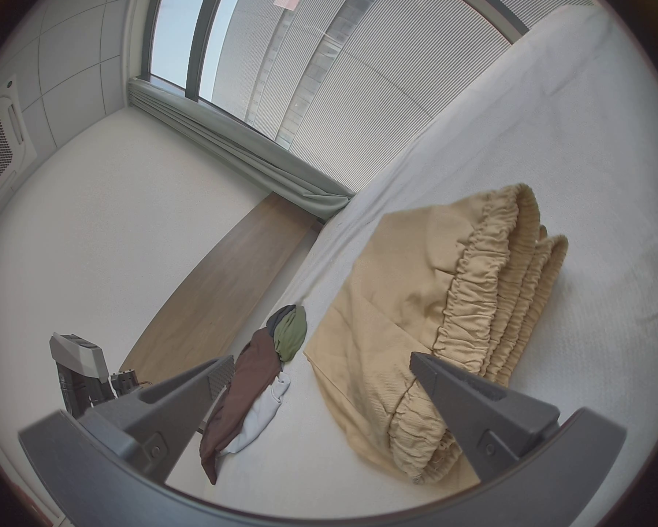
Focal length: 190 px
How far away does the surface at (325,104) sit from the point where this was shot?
895 mm

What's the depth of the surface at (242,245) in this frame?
1053 mm

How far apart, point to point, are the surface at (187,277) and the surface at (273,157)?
880 mm

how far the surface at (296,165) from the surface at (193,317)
1046 mm

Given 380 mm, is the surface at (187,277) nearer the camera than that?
no

